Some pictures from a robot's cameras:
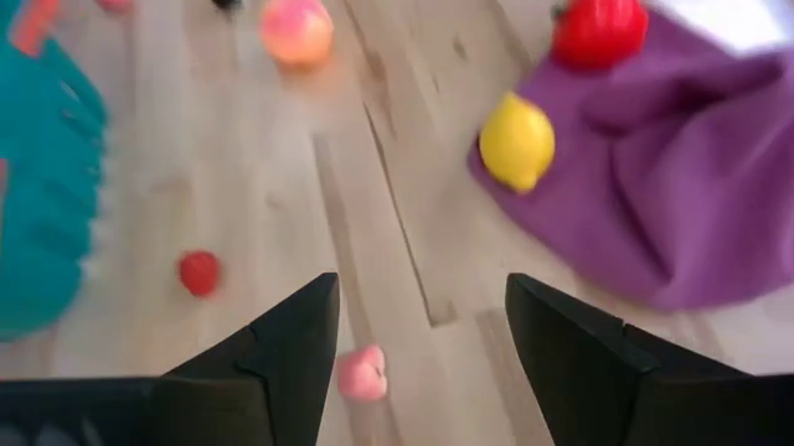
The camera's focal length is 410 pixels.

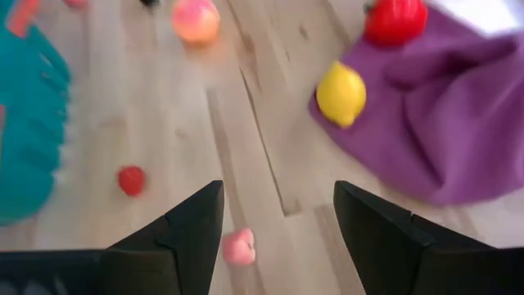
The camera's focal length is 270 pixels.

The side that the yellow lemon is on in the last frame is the right.
